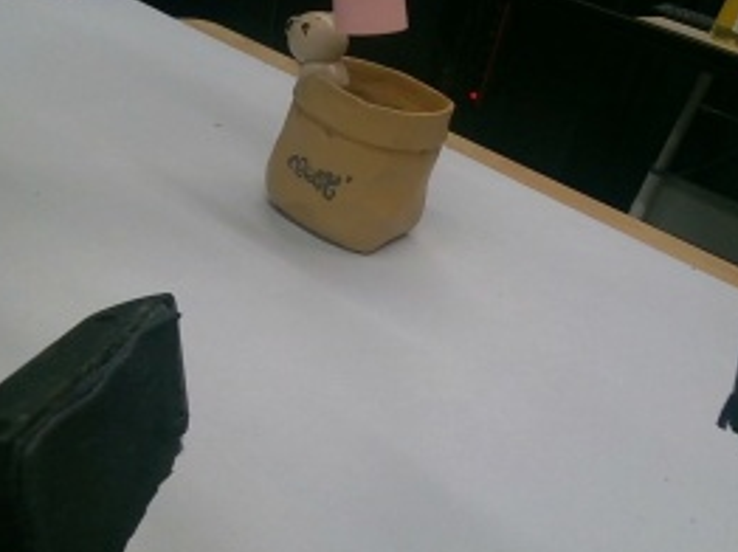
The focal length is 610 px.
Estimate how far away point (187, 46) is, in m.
0.54
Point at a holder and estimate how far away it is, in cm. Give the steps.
Pixel: (356, 173)
Endpoints: (284, 123), (440, 147)
Size in the image = √((440 − 284)² + (147 − 123)²) = 158 px
Real size ≈ 7.7 cm
Distance = focal length × real size ÷ size in the image = 610 × 7.7 ÷ 158 = 29.7 cm
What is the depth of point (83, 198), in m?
0.29
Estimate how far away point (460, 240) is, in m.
0.35
